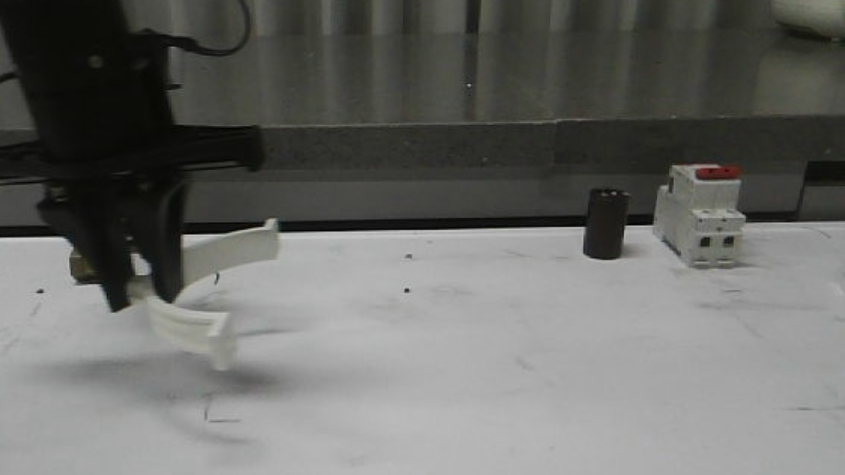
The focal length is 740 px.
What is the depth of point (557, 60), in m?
1.22
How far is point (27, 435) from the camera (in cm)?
39.4
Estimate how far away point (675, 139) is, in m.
0.62
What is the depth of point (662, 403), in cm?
41.1
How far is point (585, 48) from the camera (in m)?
1.30
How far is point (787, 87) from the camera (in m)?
1.06
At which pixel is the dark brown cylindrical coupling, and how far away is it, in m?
(606, 224), 0.577 m
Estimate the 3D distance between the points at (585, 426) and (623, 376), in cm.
6.1
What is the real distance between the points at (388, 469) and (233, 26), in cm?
109.9
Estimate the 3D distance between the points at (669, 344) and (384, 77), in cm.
86.3
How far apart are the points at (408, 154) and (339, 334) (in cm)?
20.4
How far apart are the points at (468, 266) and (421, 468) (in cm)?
25.2
